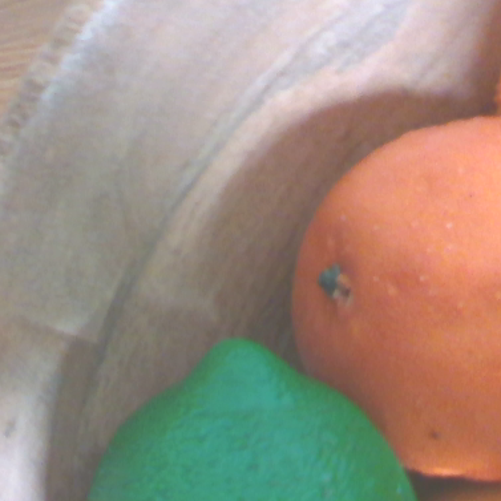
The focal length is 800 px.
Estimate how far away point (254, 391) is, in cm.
14.8
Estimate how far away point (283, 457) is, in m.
0.14
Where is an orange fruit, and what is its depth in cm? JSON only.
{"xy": [432, 318], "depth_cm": 15.0}
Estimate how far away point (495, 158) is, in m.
0.15
